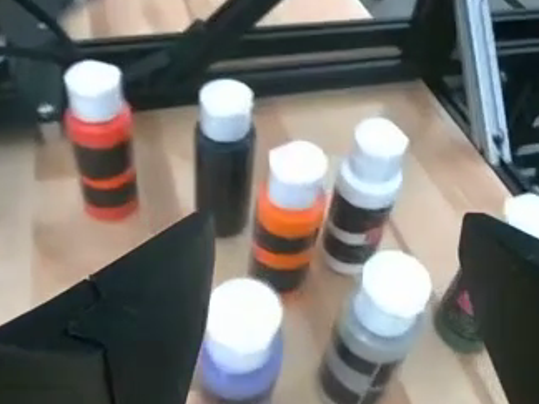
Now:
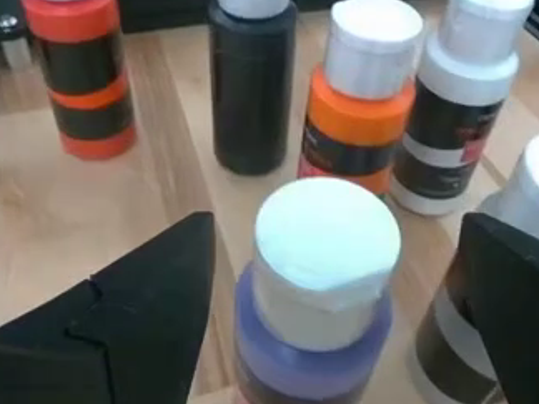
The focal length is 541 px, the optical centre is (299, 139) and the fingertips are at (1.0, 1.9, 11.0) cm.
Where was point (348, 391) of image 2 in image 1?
[256, 396]
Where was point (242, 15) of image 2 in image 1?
[215, 139]
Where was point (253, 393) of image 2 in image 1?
[205, 395]
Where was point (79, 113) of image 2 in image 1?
[99, 192]
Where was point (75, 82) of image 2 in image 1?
[98, 170]
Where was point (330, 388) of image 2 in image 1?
[245, 394]
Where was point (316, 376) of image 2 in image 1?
[238, 387]
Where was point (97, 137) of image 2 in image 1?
[110, 205]
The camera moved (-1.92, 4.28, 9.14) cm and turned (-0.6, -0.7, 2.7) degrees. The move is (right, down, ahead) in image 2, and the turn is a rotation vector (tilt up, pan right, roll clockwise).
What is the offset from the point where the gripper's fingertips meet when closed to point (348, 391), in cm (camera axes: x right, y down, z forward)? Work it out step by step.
Same point in image 1: (256, 396)
Lens distortion: small
Without the rotation = (256, 396) rotated by (0.6, 0.7, -2.7) degrees = (275, 390)
Shift in x = 275 - 348 = -73 px
Pixels from centre = 275 - 299 = -24 px
Depth = (focal length * move right - pixels from centre * move ahead) / shift = (541 * (-1.92) - (-24) * 9.14) / (-73) = (-1038.72 - (-219.36)) / (-73) = -819.36 / (-73) = 11.2 cm
Right of the camera = (x - centre x) * depth / focal length = (348 - 299) * 11.2 / 541 = 1.0 cm
Down from the camera = (y - centre y) * depth / focal length = (391 - 139) * 11.2 / 541 = 5.2 cm
From the fingertips = (right, down, depth) - fingertips = (1.0, 5.2, 11.2) - (1.0, 1.9, 11.0) = (0.0, 3.3, 0.2) cm
Between the fingers? no
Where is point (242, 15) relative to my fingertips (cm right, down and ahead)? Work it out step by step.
Same point in image 1: (215, 139)
Lens distortion: small
Without the rotation = (215, 139) rotated by (0.6, 0.7, -2.7) degrees = (222, 137)
Shift in y = 137 - 15 = 122 px
Pixels from centre = 137 - 139 = -2 px
Depth = (focal length * move down - pixels from centre * move ahead) / shift = (541 * 4.28 - (-2) * 9.14) / 122 = (2315.48 - (-18.28)) / 122 = 2333.76 / 122 = 19.1 cm
Right of the camera = (x - centre x) * depth / focal length = (242 - 299) * 19.1 / 541 = -2.0 cm
Down from the camera = (y - centre y) * depth / focal length = (15 - 139) * 19.1 / 541 = -4.4 cm
From the fingertips = (right, down, depth) - fingertips = (-2.0, -4.4, 19.1) - (1.0, 1.9, 11.0) = (-3.0, -6.3, 8.1) cm
Between the fingers? no
